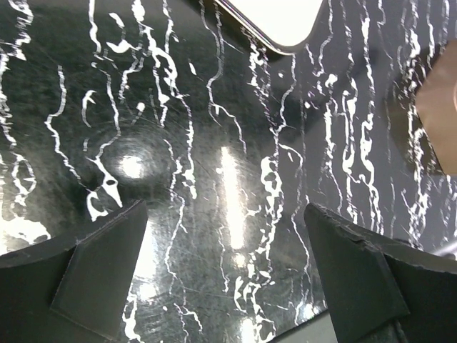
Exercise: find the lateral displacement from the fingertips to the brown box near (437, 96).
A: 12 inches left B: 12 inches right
B: 12 inches right

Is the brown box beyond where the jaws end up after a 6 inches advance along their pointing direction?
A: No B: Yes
B: Yes

